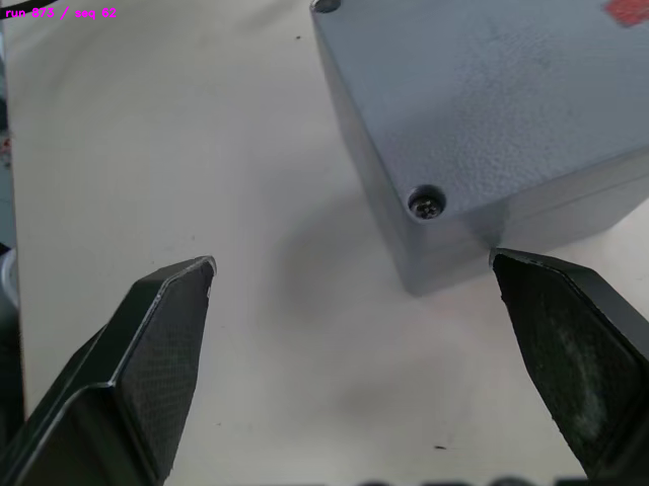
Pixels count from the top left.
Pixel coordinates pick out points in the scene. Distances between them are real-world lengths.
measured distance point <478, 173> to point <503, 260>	3 cm
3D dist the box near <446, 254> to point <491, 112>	4 cm
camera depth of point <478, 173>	8 cm
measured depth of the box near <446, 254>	10 cm
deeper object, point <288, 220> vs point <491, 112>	point <288, 220>
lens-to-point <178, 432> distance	8 cm
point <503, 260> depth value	10 cm
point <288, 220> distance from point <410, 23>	8 cm
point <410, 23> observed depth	10 cm
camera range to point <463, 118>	8 cm
